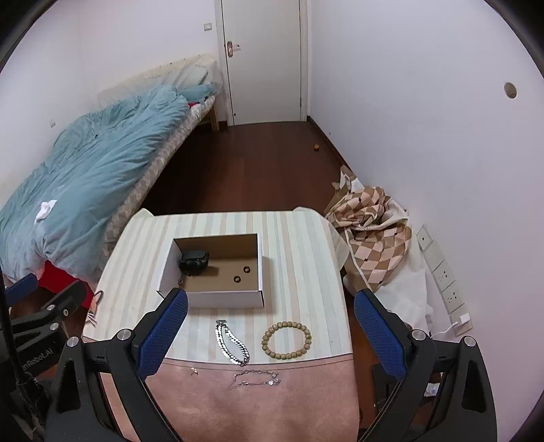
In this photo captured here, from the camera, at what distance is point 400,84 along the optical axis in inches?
23.46

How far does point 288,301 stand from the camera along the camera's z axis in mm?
370

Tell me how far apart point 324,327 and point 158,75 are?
8.297ft

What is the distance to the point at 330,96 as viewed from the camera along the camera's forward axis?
1.44 metres

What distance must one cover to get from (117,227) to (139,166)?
0.839 feet

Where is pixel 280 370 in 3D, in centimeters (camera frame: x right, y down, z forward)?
(1.6, 22.4, 28.3)

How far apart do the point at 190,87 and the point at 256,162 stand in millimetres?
1114

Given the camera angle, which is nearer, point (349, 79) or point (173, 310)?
point (173, 310)

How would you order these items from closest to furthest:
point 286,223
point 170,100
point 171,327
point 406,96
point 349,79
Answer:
1. point 171,327
2. point 286,223
3. point 406,96
4. point 349,79
5. point 170,100

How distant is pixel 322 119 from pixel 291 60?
80.0 centimetres

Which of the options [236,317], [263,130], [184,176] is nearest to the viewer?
[236,317]

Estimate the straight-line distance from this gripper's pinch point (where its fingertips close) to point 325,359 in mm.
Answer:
255

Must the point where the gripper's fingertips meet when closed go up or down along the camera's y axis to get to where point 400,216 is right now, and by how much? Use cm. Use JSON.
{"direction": "up", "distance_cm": 9.1}

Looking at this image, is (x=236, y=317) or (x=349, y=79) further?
(x=349, y=79)

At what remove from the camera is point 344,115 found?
1.27 m

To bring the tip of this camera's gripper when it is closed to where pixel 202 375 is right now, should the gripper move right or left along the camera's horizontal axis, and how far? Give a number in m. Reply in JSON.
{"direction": "left", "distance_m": 0.114}

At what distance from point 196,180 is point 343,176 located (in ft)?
3.42

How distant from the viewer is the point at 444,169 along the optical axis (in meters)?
0.50

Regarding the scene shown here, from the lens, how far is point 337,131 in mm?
1485

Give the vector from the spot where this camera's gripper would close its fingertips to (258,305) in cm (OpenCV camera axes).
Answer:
(-2.2, 9.4, 22.2)

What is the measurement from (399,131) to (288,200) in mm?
758

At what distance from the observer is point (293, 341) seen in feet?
1.04

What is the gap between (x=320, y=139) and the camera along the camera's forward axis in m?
1.87

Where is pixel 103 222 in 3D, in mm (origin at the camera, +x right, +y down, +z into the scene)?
(-492, -26, 474)

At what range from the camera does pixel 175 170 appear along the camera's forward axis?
159.8 centimetres

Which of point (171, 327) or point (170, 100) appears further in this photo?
point (170, 100)

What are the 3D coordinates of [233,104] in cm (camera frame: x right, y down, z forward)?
(-41.8, -143.4, 204.0)
